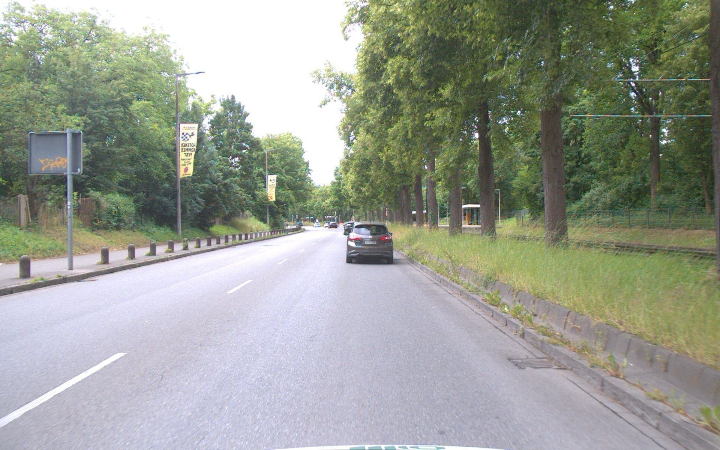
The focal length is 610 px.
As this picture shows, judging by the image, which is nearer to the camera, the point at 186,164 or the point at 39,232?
the point at 39,232

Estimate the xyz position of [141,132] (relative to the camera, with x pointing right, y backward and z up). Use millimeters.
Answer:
(-14110, -38066, 5350)

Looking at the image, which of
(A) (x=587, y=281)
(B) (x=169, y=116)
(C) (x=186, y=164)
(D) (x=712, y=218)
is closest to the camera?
(A) (x=587, y=281)

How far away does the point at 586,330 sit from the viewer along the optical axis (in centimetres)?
729

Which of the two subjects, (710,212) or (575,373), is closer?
(575,373)

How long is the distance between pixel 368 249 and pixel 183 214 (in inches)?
1012

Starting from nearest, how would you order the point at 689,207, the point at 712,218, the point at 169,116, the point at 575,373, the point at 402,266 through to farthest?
the point at 575,373 → the point at 402,266 → the point at 712,218 → the point at 689,207 → the point at 169,116

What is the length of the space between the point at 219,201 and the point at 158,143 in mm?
10985

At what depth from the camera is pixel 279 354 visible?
7015 mm

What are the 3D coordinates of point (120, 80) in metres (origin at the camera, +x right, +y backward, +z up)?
(-16.28, -40.24, 8.96)

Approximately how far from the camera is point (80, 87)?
3357 centimetres

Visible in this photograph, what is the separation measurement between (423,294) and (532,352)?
5.68 meters

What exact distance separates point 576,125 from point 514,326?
46244 mm

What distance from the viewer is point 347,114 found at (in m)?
29.8

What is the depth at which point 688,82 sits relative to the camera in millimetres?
30853

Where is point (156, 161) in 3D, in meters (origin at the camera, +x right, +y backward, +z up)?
(-13.84, -39.98, 3.77)

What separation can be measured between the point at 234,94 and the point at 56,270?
50357mm

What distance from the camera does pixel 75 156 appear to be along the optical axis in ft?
60.0

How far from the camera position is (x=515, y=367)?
6.53 metres

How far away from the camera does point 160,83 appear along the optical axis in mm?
43430

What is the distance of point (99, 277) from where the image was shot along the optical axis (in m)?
17.3

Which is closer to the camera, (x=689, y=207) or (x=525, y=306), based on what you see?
(x=525, y=306)

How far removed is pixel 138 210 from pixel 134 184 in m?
1.63
